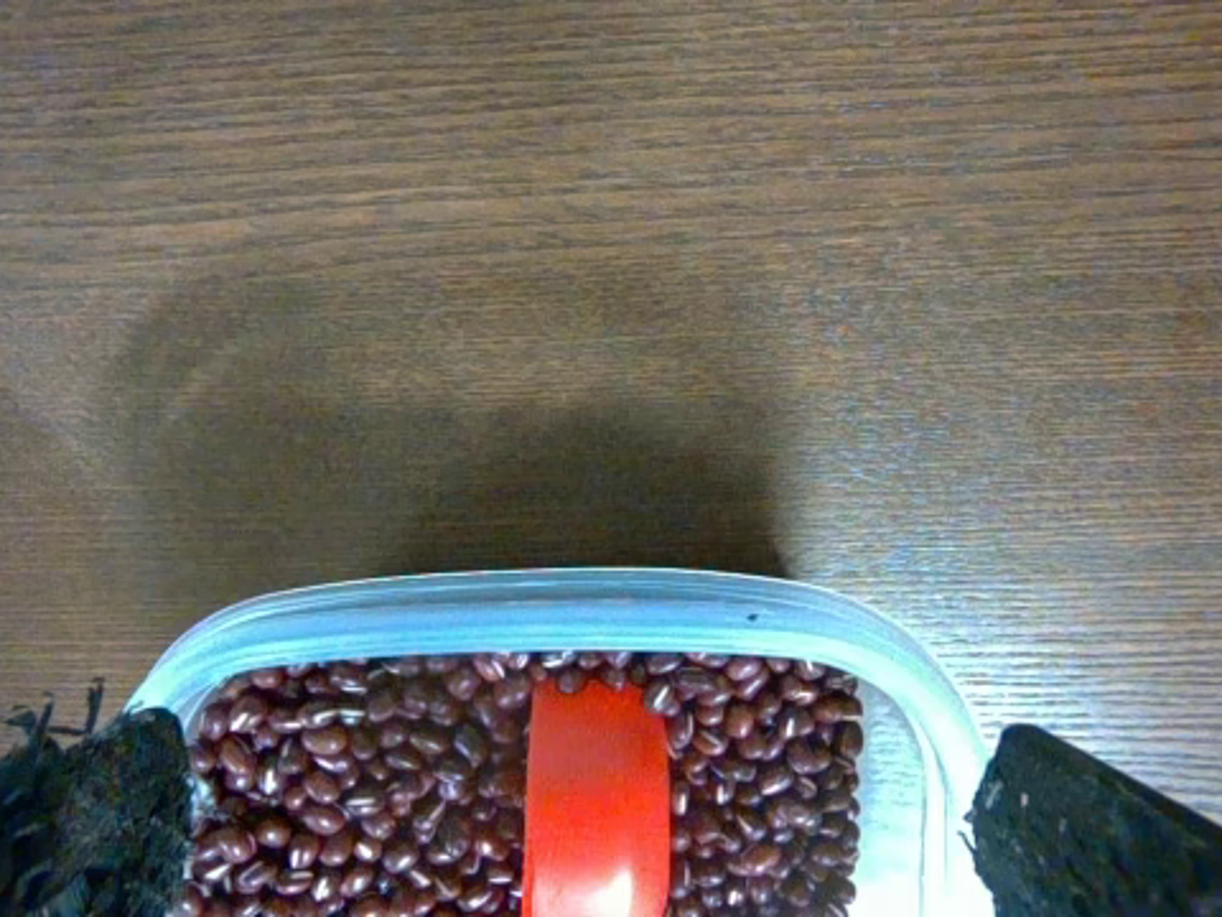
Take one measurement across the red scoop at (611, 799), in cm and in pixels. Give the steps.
Physical size ≈ 2.8 cm
Endpoints: (528, 799), (668, 799)
Size in the image = 668 − 528 = 140 px
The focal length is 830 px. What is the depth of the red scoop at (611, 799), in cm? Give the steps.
Distance from the camera = focal length × physical size ÷ size in the image = 830 × 2.8 ÷ 140 = 16.6 cm
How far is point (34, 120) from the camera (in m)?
0.202
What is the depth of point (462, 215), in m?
0.200
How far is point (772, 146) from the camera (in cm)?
19.4
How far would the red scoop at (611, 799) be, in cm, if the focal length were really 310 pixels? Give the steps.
Distance from the camera = focal length × physical size ÷ size in the image = 310 × 2.8 ÷ 140 = 6.2 cm
